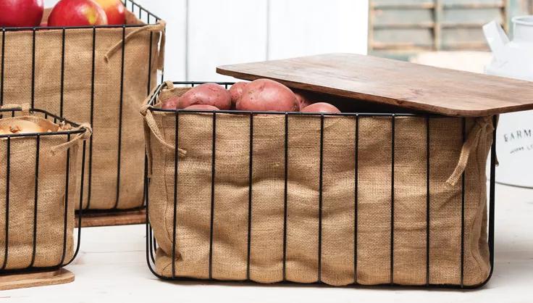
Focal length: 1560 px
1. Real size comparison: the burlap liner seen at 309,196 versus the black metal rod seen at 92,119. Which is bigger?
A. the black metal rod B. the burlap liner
B
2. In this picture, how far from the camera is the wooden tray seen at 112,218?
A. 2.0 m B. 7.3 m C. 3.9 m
A
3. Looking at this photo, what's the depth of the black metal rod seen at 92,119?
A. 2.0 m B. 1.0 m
A
